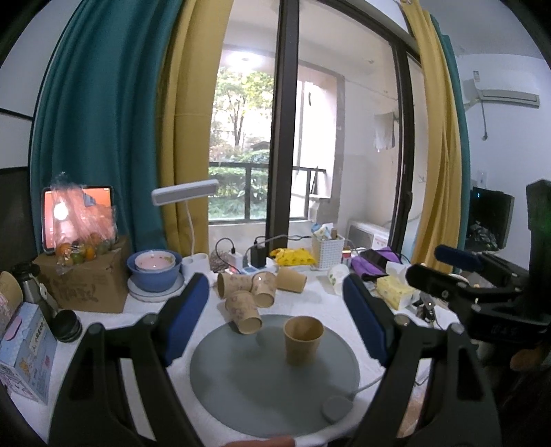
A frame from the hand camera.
Can you tell if the point at <210, 62> is closer to the camera than the point at <326, 157>?
Answer: yes
Tell me which of the point at <310, 273> and the point at <319, 165> sits nearer to the lens. Reply in plain English.
Answer: In the comparison between the point at <310, 273> and the point at <319, 165>, the closer to the camera is the point at <310, 273>.
Give an estimate of the distance between the point at <426, 110> and the point at <210, 62>. Measure in centimeters. Round it. Reply in plain English.
Answer: The segment joining the point at <426, 110> and the point at <210, 62> has a length of 149 centimeters.
I'm wondering how far the point at <319, 165> is from the point at <304, 75>. Measure in centimeters. Round it. Reply in plain English.
Answer: Measured point to point, the point at <304, 75> and the point at <319, 165> are 45 centimeters apart.
What distance is the point at <275, 89> from the camera at (centimeters)? Round it. Reply in plain English.
Answer: In this image, the depth of the point at <275, 89> is roughly 71 centimeters.
What's the length of the vector from the point at <275, 89> to the point at <326, 157> (centimeters)? Round it. Reply in plain English.
Answer: Taking depth into account, the point at <275, 89> and the point at <326, 157> are 43 centimeters apart.
What's the camera depth reading for the point at <304, 75> (centimeters)? Round it. Reply in plain English.
Answer: Measured from the camera, the point at <304, 75> is 79 centimeters away.
